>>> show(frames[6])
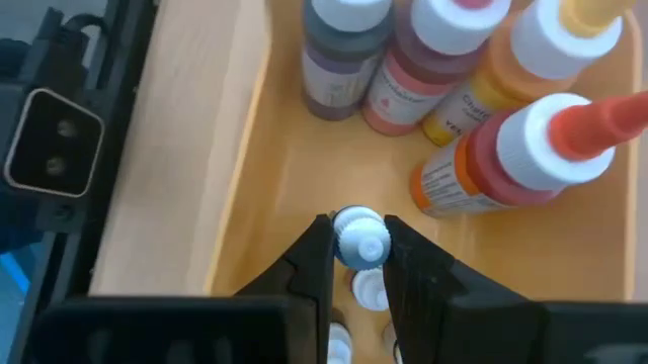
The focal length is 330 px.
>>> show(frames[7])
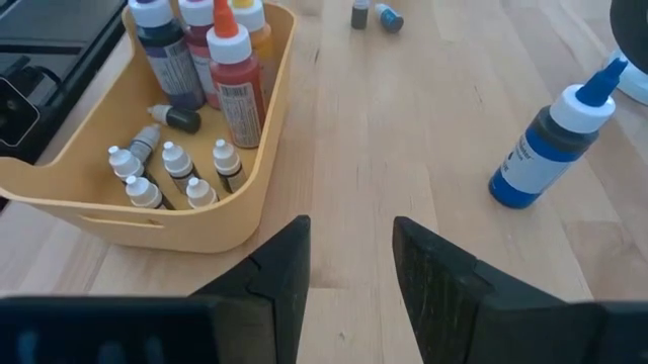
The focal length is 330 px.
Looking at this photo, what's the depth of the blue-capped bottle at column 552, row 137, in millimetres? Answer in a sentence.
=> The blue-capped bottle at column 552, row 137 is at a depth of 193 millimeters.
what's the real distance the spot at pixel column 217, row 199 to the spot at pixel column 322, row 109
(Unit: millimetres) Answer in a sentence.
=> The spot at pixel column 217, row 199 and the spot at pixel column 322, row 109 are 135 millimeters apart.
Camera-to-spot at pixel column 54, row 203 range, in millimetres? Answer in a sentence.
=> The distance from the camera to the spot at pixel column 54, row 203 is 155 millimeters.
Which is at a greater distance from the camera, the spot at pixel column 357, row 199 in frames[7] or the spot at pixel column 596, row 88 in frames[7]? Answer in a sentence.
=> Of the spot at pixel column 357, row 199 in frames[7] and the spot at pixel column 596, row 88 in frames[7], the more distant from the viewpoint is the spot at pixel column 357, row 199 in frames[7].
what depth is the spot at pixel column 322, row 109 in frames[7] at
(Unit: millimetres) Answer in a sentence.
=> The range from the camera to the spot at pixel column 322, row 109 in frames[7] is 307 millimeters.
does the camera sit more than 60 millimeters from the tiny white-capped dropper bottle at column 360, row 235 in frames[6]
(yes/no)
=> Yes
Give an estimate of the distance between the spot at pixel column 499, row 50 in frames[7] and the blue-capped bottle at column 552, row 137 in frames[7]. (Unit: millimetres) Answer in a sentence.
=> The 3D distance between the spot at pixel column 499, row 50 in frames[7] and the blue-capped bottle at column 552, row 137 in frames[7] comes to 221 millimeters.
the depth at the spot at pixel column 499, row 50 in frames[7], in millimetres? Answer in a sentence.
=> The distance from the camera to the spot at pixel column 499, row 50 in frames[7] comes out to 367 millimeters.
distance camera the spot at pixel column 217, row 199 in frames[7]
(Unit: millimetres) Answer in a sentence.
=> The distance from the camera to the spot at pixel column 217, row 199 in frames[7] is 223 millimeters.
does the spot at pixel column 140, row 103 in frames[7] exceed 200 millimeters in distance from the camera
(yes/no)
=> Yes
